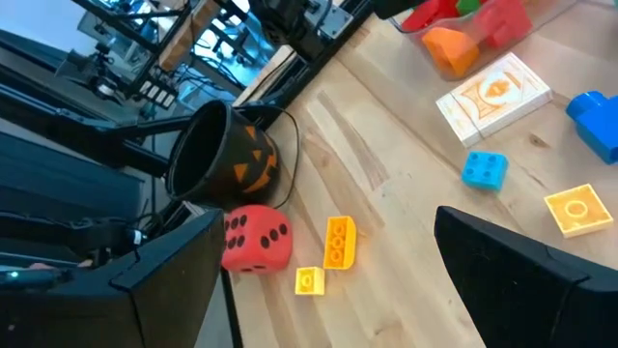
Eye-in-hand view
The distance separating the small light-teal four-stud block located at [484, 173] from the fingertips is 25.2 centimetres.
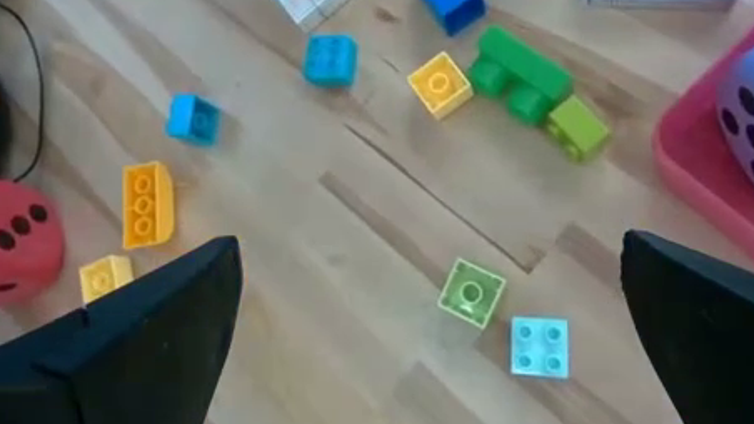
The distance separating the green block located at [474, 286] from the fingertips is 23.2 centimetres.
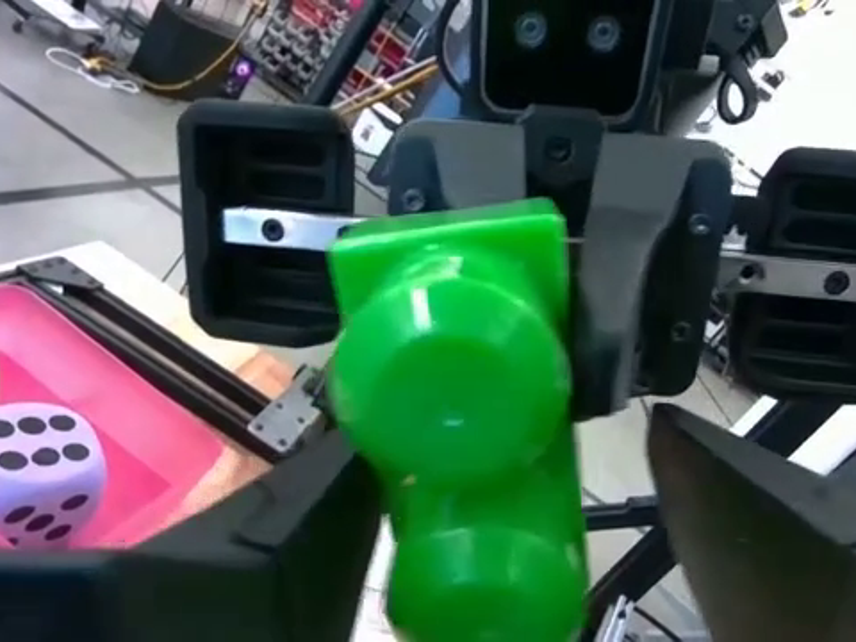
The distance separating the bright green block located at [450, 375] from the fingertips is 4.7 centimetres.
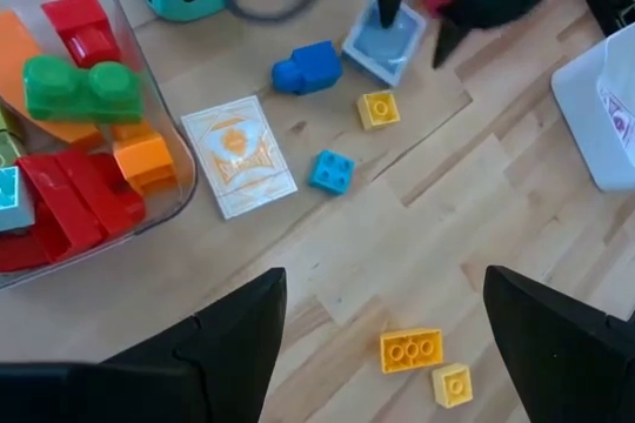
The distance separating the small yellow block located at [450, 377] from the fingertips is 31.3 centimetres.
